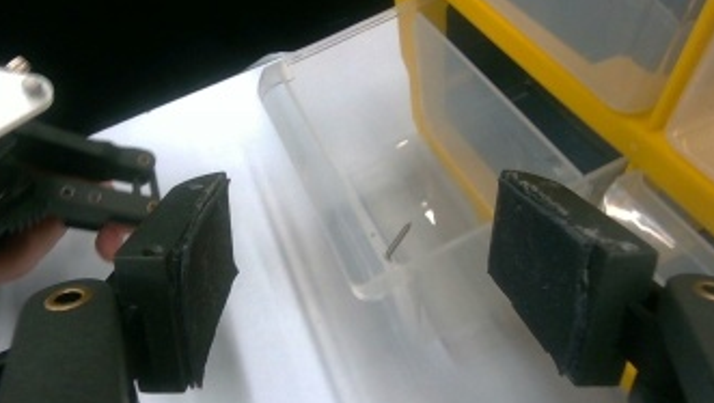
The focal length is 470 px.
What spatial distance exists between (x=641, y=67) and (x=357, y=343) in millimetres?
169

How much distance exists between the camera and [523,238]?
0.313ft

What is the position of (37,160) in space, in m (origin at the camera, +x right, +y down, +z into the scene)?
(-0.130, -0.017, 0.183)

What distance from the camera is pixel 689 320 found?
0.065 metres

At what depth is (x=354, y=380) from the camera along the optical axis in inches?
8.83

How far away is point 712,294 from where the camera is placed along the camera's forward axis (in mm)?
72

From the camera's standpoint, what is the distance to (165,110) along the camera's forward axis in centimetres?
36.3

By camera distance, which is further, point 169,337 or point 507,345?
point 507,345

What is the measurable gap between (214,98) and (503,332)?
269mm

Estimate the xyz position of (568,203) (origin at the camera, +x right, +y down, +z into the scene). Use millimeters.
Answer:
(39, 1, 90)

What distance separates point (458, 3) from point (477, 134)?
5.6 centimetres

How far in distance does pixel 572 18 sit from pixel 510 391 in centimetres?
15.5

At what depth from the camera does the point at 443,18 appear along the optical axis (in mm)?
224

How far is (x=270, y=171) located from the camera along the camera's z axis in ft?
1.024

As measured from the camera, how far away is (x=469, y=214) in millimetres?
271

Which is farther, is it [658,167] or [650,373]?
[658,167]

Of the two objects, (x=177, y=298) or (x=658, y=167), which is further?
(x=658, y=167)

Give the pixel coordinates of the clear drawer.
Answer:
(359,207)
